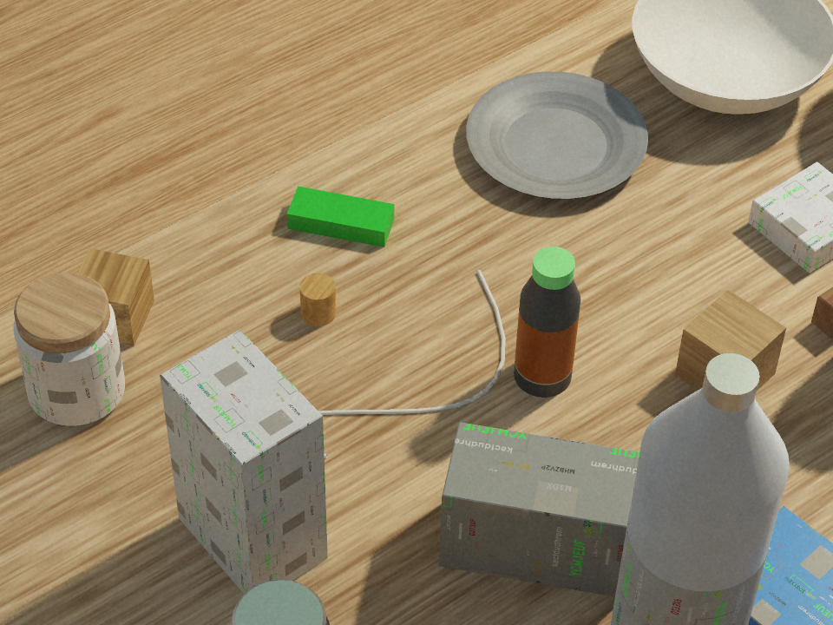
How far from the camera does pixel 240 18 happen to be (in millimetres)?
2716

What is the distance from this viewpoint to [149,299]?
153.0 centimetres

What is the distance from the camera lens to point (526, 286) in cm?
142.6

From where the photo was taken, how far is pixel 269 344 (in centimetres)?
151.6

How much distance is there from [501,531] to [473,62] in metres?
1.413

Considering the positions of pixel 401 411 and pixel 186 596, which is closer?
pixel 186 596

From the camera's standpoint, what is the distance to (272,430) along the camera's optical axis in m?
1.255

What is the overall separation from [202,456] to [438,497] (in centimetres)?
20.8

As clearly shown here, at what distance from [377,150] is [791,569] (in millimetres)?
528

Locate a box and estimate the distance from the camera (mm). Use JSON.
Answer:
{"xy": [799, 216], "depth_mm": 1576}

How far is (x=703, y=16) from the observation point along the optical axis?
1748mm

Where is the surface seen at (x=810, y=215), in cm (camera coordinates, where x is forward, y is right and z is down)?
(157.7, 31.7, -7.8)

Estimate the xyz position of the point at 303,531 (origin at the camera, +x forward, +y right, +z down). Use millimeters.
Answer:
(1342, -77, 150)

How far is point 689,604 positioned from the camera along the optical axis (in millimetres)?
1205

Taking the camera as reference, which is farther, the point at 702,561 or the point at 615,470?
the point at 615,470

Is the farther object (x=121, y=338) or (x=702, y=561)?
(x=121, y=338)

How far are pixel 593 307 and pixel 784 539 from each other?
0.272 metres

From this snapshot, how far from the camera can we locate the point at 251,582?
1.341 m
